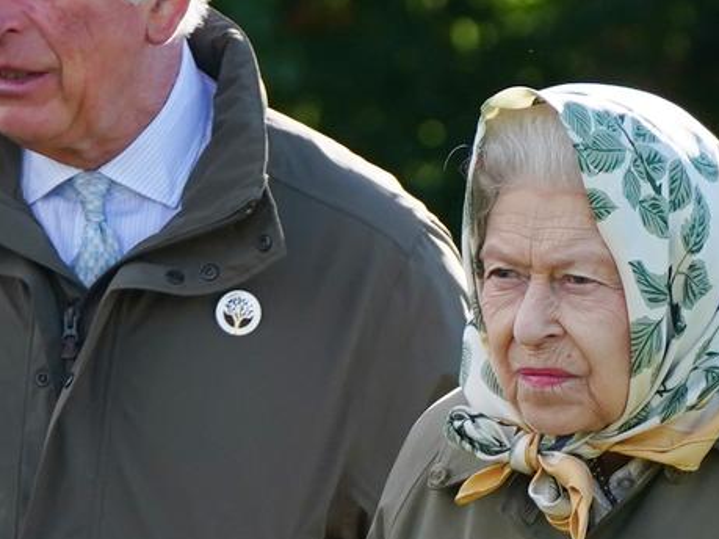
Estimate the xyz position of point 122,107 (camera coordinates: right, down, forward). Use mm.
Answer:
(-279, -191, 6611)

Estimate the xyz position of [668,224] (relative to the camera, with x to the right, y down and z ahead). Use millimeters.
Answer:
(263, -38, 4782)

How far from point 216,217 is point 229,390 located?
199 mm

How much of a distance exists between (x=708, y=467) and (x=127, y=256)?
5.43ft

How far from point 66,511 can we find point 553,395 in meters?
1.56

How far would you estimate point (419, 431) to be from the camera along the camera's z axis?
5.40 meters

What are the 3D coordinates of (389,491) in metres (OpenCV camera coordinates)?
(0.03, 0.21, 5.37)

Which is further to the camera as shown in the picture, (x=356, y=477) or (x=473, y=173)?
(x=356, y=477)

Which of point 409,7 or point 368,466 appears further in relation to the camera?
point 409,7

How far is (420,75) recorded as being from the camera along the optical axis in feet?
67.7

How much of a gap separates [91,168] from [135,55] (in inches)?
6.3

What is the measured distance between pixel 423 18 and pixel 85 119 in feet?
48.3

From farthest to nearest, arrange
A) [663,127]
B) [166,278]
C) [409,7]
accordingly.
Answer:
1. [409,7]
2. [166,278]
3. [663,127]

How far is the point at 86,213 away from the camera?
6.66 metres

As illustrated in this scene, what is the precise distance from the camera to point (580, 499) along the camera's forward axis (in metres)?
4.85

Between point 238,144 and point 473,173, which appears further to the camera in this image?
point 238,144

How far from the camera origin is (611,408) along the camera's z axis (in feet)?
15.9

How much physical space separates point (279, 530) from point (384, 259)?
40cm

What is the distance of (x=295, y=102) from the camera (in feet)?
65.9

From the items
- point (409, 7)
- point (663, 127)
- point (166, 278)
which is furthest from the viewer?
point (409, 7)

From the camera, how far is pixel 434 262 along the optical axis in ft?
21.8

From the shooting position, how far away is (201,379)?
641 centimetres

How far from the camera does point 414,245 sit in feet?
21.8
